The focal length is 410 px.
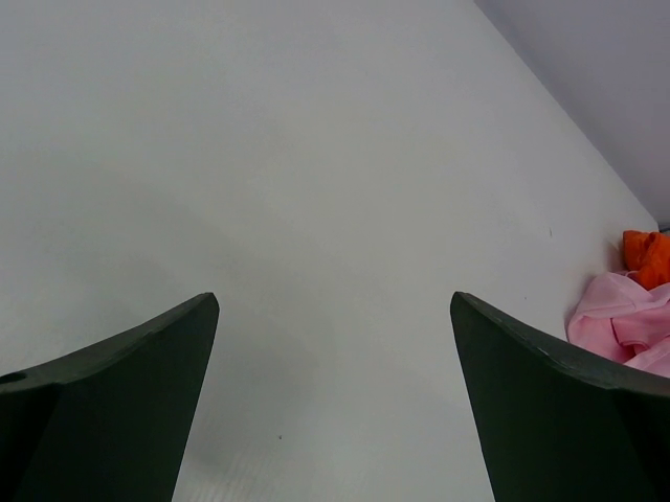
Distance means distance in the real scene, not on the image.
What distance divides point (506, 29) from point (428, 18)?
0.696 ft

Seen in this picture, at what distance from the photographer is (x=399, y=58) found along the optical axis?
406 mm

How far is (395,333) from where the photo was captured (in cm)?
28.0

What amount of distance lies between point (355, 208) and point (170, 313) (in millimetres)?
193

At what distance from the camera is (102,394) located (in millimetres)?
79

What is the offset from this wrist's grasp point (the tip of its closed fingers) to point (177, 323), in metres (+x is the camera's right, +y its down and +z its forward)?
(-0.044, 0.002, -0.034)

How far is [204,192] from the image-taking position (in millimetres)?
234

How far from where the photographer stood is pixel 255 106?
0.277m

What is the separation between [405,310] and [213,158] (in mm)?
165

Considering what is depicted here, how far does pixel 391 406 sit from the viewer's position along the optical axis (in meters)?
0.258

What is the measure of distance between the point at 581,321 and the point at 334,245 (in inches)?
11.82

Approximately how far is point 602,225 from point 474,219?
0.303 metres

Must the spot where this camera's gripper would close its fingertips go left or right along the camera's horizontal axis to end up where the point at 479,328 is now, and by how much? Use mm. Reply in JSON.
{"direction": "right", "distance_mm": 45}

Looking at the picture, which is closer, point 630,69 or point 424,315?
point 424,315

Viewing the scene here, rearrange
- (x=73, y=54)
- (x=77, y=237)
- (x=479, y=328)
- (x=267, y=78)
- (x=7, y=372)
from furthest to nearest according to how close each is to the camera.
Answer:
(x=267, y=78)
(x=73, y=54)
(x=77, y=237)
(x=7, y=372)
(x=479, y=328)

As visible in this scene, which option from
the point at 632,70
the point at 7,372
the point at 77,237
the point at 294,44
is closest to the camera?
the point at 7,372

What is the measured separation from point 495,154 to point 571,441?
42.7 cm

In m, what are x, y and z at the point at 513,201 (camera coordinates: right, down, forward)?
(0.191, -0.060, 0.439)

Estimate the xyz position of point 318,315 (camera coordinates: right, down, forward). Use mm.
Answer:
(-11, 36, 250)

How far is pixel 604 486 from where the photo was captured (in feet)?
0.227

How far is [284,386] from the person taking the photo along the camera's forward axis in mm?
222

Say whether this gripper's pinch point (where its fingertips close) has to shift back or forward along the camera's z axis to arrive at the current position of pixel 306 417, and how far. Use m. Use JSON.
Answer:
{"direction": "forward", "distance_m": 0.074}

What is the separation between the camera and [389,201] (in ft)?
1.061

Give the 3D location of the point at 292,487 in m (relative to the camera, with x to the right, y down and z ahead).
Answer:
(-0.022, 0.118, 0.207)

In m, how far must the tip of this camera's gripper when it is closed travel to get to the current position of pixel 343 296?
0.117

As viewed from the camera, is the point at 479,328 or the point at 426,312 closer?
the point at 479,328

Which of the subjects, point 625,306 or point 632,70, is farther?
point 632,70
